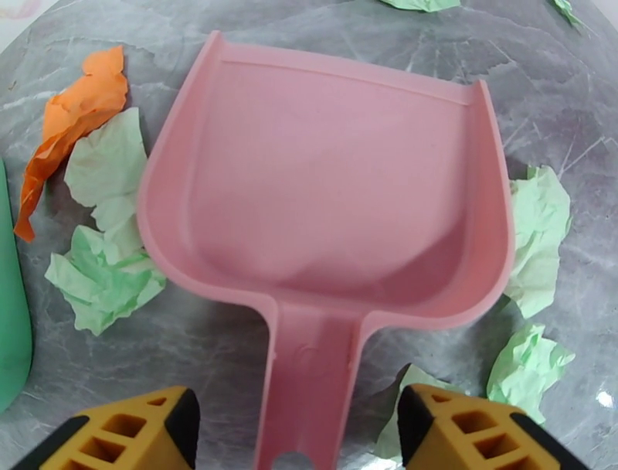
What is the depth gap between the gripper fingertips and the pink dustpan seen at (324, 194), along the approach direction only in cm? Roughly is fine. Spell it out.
seven centimetres
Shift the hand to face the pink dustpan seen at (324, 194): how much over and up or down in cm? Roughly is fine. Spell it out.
one centimetre right, four centimetres up
